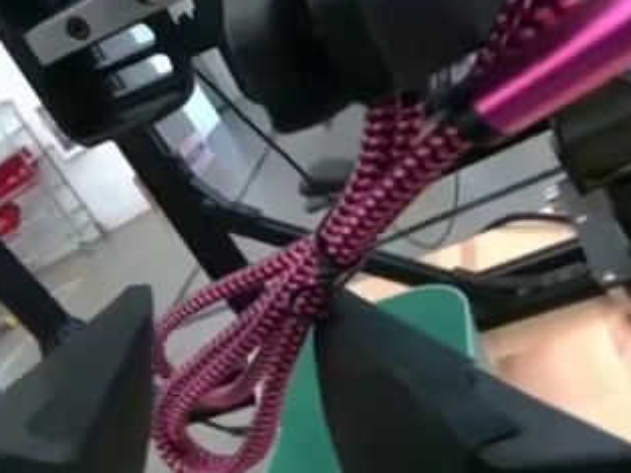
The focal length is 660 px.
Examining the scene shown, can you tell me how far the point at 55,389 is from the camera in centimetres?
6.6

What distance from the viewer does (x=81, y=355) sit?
75 mm

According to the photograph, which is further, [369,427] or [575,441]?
[369,427]

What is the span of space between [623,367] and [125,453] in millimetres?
544

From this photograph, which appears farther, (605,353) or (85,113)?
(605,353)

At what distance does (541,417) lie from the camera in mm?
71

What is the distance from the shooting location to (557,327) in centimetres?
62.8

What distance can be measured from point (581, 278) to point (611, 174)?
0.332 feet

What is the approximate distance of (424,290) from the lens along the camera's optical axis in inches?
21.49

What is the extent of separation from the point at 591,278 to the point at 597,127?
0.143 meters

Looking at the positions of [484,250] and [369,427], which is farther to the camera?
[484,250]

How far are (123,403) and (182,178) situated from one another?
0.569 meters

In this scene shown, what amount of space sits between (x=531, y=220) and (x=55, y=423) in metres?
0.788

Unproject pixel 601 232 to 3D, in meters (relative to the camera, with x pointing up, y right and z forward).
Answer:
(0.005, 0.255, 0.667)

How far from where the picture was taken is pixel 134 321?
87 millimetres

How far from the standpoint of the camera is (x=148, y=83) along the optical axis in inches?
6.13

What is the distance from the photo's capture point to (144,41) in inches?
5.86

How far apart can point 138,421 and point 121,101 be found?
0.324 feet

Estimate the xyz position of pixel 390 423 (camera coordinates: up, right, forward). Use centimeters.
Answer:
(-2.2, 0.8, 8.2)

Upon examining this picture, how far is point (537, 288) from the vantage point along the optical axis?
25.95 inches

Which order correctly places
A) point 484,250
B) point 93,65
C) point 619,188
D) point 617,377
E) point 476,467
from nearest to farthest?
point 476,467 → point 93,65 → point 617,377 → point 619,188 → point 484,250

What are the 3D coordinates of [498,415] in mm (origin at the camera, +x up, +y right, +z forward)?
(-17, 17, 70)

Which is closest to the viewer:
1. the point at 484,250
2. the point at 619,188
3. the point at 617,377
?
the point at 617,377
